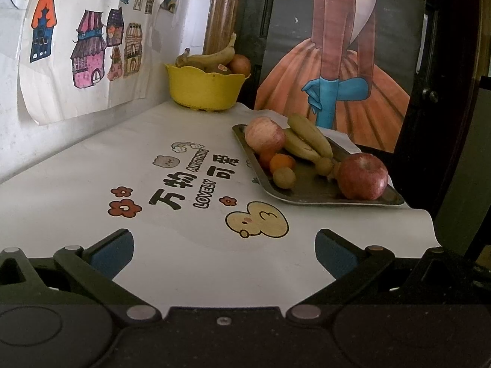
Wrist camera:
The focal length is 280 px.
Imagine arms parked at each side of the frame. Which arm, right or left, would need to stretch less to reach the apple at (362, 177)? right
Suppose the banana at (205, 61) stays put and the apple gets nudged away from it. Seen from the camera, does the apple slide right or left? right
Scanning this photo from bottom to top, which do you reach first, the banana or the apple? the apple
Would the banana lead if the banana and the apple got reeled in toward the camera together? no
